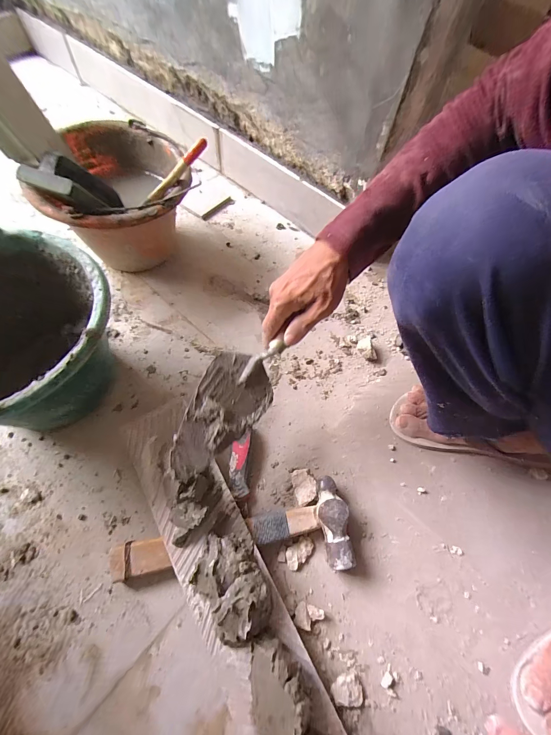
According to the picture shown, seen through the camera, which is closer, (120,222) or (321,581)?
(321,581)

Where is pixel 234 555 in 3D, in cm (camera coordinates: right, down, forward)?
(-4.7, 21.8, 35.9)

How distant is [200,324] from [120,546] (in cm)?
35.3

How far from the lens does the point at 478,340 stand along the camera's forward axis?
208 mm

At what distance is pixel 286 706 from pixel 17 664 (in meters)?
0.305

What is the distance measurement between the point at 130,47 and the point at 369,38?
1.872 ft

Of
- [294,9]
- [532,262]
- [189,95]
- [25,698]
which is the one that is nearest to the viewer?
[532,262]

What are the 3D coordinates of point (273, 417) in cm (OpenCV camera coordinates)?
(-0.4, 8.0, 49.4)

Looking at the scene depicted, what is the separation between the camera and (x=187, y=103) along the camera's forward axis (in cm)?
66.7

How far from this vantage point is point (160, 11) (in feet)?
1.789

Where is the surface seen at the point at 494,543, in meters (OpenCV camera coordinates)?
(0.301, 0.242, 0.429)

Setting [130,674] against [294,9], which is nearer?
[130,674]

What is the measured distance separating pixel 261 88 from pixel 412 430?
61.5cm

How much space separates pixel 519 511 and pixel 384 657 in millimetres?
272

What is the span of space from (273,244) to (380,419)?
41.4 centimetres

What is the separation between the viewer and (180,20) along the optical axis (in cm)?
53.0

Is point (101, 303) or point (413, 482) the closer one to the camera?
point (101, 303)

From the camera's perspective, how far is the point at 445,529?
0.433 metres

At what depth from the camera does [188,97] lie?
0.662m

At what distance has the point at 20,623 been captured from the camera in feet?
1.197

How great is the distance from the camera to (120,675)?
0.350 meters

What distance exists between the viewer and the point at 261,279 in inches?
24.14

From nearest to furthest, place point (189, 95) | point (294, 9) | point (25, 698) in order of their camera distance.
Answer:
1. point (25, 698)
2. point (294, 9)
3. point (189, 95)
